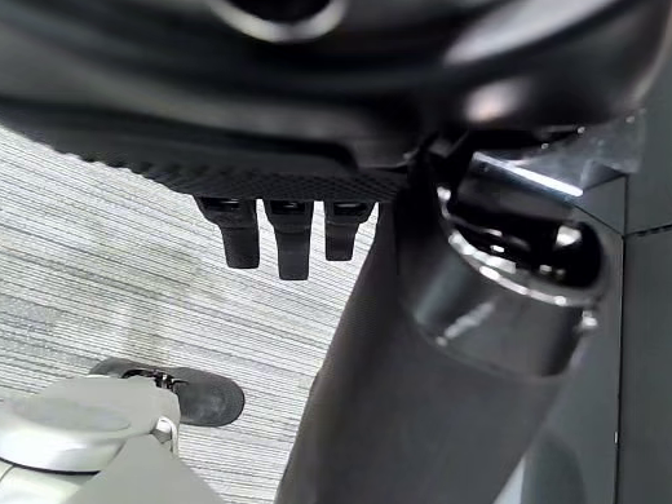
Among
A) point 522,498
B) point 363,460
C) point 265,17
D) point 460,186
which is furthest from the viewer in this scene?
point 522,498

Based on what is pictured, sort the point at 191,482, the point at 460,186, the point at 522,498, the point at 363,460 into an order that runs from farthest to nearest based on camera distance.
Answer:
the point at 522,498 > the point at 191,482 > the point at 363,460 > the point at 460,186

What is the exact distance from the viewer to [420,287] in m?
0.079

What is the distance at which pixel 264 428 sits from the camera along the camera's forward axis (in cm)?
62.8

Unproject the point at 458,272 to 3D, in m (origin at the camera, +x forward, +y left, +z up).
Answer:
(0.073, -0.023, -0.004)

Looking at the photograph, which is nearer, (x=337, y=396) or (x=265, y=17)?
(x=265, y=17)

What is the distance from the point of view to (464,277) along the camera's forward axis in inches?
2.84

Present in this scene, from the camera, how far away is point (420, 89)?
2.16 inches

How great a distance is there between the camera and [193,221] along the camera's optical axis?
57.9 cm

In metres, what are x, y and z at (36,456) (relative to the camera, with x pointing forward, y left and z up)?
(0.220, 0.162, -0.111)

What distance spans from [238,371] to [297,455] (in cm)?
53.3

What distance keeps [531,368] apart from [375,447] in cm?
4.2

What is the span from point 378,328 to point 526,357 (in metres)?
0.032

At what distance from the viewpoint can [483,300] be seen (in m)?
0.071

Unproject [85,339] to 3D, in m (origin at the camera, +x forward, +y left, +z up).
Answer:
(0.516, 0.318, -0.111)

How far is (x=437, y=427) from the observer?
0.276 ft

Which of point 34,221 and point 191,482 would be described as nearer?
point 191,482

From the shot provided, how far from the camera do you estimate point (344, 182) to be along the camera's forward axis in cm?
8.0

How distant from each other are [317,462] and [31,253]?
542mm

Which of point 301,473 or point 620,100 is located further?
point 301,473

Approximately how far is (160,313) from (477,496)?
55.2 centimetres

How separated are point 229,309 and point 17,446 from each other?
40.1 centimetres

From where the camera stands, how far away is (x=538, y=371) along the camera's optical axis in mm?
75
